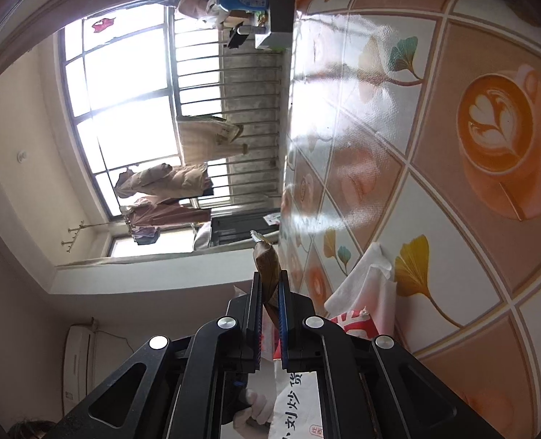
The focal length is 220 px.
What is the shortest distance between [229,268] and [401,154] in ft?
4.640

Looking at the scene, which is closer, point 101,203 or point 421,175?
point 421,175

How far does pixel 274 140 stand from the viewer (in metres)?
2.388

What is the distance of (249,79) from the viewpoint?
189.7 cm

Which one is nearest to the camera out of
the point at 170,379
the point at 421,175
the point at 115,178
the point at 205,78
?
the point at 170,379

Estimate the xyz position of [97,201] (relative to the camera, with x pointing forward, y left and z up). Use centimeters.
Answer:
(228.9, 227.4, 25.7)

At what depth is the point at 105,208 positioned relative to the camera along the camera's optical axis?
243.7cm

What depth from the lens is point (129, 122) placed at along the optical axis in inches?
76.08

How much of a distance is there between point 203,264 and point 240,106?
5.211ft

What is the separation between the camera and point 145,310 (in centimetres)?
132.6

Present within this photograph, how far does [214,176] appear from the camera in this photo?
2478 millimetres

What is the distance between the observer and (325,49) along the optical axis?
0.202m

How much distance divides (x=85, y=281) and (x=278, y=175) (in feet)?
7.375

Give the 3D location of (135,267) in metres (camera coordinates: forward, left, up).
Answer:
(1.382, 0.981, -0.341)

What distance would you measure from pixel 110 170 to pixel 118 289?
172.2 centimetres

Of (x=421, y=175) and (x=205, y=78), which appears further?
(x=205, y=78)

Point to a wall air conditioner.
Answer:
[75, 364]

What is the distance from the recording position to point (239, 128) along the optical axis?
2130 millimetres
